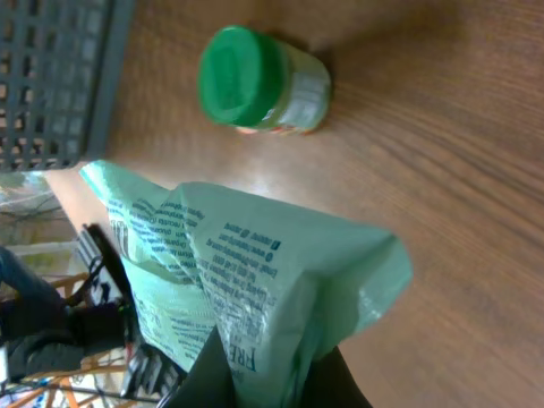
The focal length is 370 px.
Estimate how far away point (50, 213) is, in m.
2.59
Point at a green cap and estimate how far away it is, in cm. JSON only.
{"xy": [241, 62], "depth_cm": 24.7}
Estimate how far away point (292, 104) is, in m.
0.26
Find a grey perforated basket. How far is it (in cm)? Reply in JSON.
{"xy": [15, 60], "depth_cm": 44.6}
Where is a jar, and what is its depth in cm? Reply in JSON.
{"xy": [264, 83], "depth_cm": 24.0}
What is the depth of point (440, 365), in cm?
24.2
